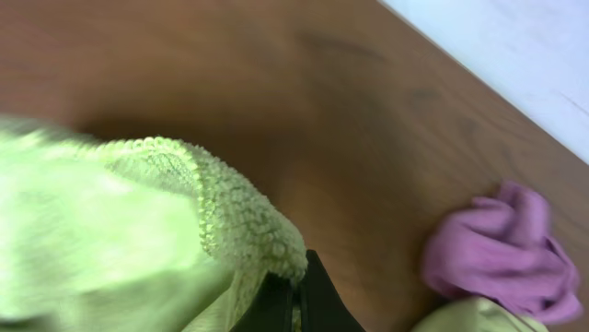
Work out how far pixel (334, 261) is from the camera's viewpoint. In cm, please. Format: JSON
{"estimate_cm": 27.5}
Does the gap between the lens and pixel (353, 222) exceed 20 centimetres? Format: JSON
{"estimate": true}
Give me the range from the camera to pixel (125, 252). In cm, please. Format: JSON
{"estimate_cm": 19.7}
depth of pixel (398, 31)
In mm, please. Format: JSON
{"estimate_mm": 355}
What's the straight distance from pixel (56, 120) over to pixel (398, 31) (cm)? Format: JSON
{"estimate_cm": 35.2}
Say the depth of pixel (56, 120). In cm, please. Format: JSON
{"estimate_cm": 20.4}
